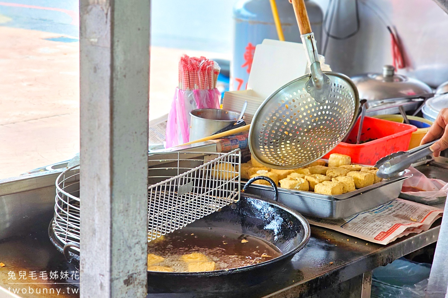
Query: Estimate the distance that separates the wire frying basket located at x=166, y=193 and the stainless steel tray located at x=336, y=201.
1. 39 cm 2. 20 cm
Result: 1
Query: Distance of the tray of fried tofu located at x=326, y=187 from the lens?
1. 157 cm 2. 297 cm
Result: 1
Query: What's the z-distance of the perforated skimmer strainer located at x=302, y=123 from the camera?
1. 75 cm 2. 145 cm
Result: 2
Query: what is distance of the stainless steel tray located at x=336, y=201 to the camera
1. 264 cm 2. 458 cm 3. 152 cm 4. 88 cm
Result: 3
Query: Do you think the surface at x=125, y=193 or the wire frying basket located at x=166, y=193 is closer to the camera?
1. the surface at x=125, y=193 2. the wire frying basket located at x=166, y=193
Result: 1
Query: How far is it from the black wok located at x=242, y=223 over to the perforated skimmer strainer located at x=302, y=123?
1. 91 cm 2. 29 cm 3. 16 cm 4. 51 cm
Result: 2
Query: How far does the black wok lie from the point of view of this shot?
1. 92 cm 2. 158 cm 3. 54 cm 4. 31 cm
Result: 2
